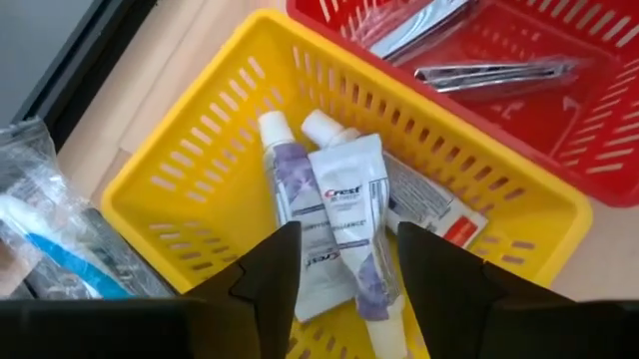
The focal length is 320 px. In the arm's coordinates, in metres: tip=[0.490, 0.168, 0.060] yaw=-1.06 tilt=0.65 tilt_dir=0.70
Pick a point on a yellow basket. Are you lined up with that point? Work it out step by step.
Yellow basket: pixel (191, 150)
Going straight down, the gripper lands at: (356, 247)
Gap right in the picture: about -0.074 m
Gap up in the picture: about 0.045 m
Picture right, in the arm's axes = (cos(yaw), sin(yaw)) = (cos(-1.06), sin(-1.06)) = (0.489, -0.872)
Picture up, in the arm's axes = (-sin(yaw), cos(yaw)) = (0.872, 0.489)
Move = gap right * picture right + gap up * picture up = -0.074 * (0.489, -0.872) + 0.045 * (0.872, 0.489) = (0.003, 0.087) m
New position = tip + move = (0.490, 0.168) + (0.003, 0.087) = (0.493, 0.255) m
Distance to move = sqrt(0.003^2 + 0.087^2) = 0.087 m
Lined up (within 0.02 m)? 0.087 >= 0.02, so no
